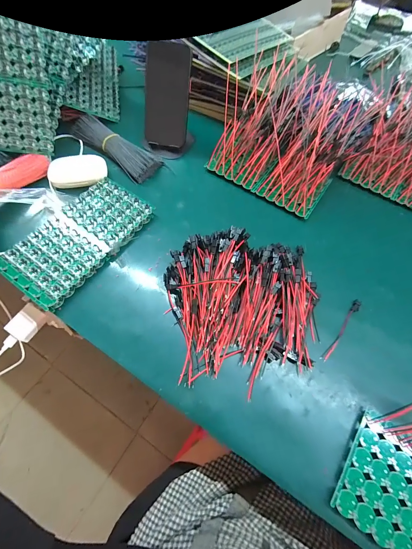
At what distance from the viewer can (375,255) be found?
405mm

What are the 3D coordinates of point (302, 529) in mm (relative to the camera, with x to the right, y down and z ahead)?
(122, 320, 337)

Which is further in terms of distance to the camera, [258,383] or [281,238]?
[281,238]

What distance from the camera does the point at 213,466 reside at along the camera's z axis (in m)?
0.383

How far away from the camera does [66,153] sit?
1.634 ft

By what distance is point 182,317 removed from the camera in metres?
0.347

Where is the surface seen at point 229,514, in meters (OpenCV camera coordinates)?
(0.029, 0.302, 0.338)

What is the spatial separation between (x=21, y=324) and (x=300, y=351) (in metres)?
0.399

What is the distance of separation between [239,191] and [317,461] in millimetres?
386

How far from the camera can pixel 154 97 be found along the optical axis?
45.0 cm

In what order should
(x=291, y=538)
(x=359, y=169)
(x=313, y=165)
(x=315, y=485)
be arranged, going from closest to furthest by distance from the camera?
(x=315, y=485) → (x=291, y=538) → (x=313, y=165) → (x=359, y=169)

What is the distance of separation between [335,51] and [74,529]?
1.441 m

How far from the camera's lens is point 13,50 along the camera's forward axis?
0.393 m

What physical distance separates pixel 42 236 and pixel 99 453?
0.793 m

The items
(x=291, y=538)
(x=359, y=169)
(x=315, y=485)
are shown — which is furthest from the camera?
(x=359, y=169)

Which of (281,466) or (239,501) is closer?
(281,466)

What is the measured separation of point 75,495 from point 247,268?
2.984 feet

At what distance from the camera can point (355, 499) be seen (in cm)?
26.8

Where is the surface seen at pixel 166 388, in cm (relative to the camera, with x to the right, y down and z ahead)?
(-4.6, 13.2, 31.2)

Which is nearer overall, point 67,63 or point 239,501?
point 239,501

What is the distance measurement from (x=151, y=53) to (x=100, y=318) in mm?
412

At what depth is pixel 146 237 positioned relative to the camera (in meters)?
0.408

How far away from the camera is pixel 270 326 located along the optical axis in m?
0.344
